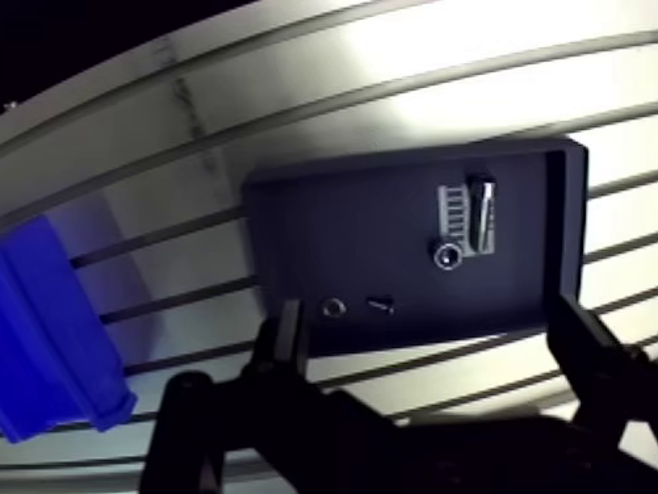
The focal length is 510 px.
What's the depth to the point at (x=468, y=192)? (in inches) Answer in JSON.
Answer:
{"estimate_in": 12.1}
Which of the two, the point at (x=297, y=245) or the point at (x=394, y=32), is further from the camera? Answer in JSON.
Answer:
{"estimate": "point at (x=297, y=245)"}
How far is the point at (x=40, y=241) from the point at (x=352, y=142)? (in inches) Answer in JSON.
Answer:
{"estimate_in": 8.8}
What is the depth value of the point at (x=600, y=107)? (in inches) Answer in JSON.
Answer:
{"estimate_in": 11.4}
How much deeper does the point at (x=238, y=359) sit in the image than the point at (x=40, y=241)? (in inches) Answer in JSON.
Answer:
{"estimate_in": 2.5}
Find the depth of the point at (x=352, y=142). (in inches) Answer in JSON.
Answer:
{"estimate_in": 12.0}
